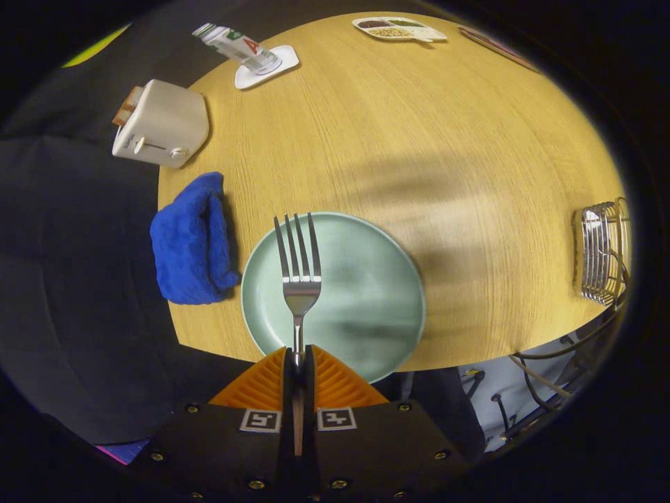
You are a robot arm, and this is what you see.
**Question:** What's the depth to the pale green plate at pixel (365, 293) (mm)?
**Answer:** Approximately 225 millimetres.

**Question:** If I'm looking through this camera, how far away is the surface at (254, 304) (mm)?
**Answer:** I'd say 256 millimetres.

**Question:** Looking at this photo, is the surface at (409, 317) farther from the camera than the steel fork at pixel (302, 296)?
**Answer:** yes

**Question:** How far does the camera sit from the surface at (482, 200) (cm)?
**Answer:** It's about 19.1 centimetres away.

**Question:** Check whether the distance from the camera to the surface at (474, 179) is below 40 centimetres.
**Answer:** yes

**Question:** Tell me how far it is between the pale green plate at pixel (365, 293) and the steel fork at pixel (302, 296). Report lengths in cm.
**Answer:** About 10.7 centimetres.

